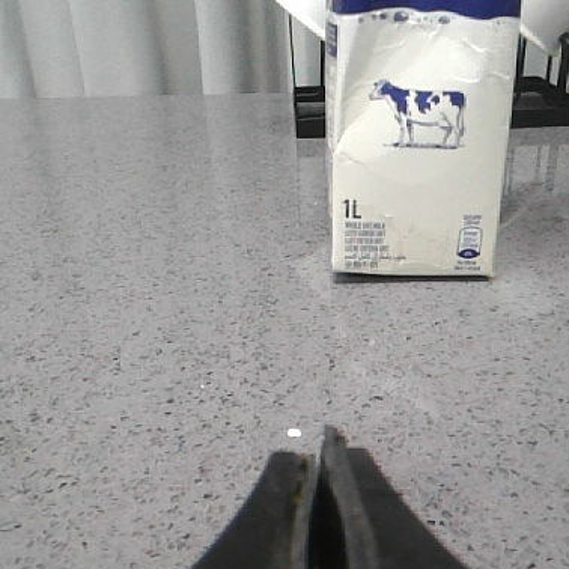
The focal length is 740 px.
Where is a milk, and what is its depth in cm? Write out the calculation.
Location: (419, 68)
Opposite edges: (327, 137), (506, 137)
Apparent span = 506 − 327 = 179 px
Real span ≈ 7.3 cm
Depth = focal length × real span / apparent span = 740 × 7.3 / 179 = 30.2 cm
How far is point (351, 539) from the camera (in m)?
0.089
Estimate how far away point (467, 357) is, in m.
0.276
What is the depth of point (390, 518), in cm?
9.4
